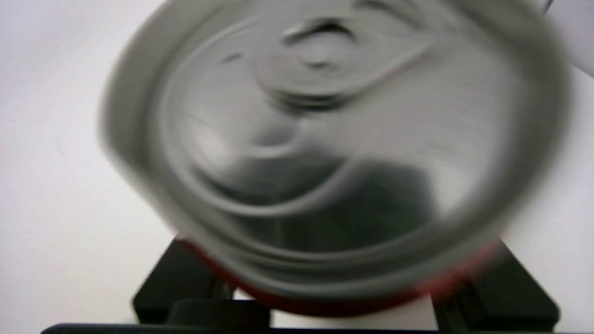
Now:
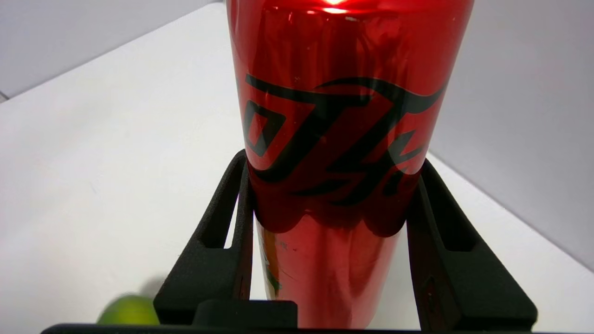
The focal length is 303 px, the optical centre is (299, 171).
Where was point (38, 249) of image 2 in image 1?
out of view
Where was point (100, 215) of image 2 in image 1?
[70, 192]
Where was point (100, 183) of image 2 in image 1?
[76, 136]
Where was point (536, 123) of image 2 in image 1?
out of view
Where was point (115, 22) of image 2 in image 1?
out of view
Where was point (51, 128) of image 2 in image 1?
[20, 48]
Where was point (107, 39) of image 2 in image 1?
out of view
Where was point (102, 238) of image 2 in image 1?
[67, 233]
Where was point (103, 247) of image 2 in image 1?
[66, 249]
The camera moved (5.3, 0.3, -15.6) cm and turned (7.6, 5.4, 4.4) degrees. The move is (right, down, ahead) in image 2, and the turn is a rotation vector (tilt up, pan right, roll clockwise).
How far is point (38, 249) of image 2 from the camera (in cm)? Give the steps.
In image 1: out of view, so can't triangulate
Estimated depth ≈ 31.9 cm
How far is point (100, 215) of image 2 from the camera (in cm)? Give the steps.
In image 1: (70, 192)
Lens distortion: small
Corrected for the turn = (70, 192) rotated by (-7.6, -5.4, -4.4) degrees = (20, 257)
Shift in x = 20 - 100 = -80 px
Pixels from centre = 20 - 299 = -279 px
Depth = (focal length * move right - pixels from centre * move ahead) / shift = (303 * 5.3 - (-279) * (-15.6)) / (-80) = (1605.9 - 4352.4) / (-80) = -2746.5 / (-80) = 34.3 cm
